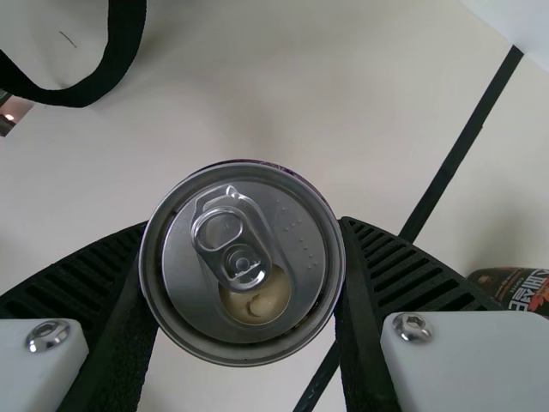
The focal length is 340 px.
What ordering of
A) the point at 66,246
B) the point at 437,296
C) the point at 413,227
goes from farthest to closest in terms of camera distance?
the point at 413,227 > the point at 66,246 > the point at 437,296

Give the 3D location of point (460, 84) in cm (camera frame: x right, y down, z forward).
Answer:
(22.1, -14.4, 39.9)

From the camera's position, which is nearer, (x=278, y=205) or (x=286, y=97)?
(x=278, y=205)

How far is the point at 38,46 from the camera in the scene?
0.33 metres

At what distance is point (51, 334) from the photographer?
63mm

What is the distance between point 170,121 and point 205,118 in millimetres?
36

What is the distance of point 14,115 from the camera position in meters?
0.32

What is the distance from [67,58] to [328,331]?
0.39 metres

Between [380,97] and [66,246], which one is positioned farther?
[380,97]

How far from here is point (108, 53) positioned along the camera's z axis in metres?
0.29

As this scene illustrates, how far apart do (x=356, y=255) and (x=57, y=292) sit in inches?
2.98

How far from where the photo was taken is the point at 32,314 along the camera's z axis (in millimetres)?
72

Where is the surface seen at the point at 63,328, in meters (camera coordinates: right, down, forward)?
(-0.041, 0.024, 0.065)

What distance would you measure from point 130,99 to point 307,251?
31.8 centimetres

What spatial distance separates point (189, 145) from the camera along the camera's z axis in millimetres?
346

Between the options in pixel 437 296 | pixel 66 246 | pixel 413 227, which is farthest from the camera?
pixel 413 227

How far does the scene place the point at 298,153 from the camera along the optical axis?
362 mm

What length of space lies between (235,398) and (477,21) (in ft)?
1.68

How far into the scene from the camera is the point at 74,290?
3.16 inches

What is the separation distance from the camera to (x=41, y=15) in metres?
0.34

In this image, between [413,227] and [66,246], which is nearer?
[66,246]

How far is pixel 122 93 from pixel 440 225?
371mm

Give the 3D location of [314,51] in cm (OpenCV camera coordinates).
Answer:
(4.4, -17.3, 37.5)
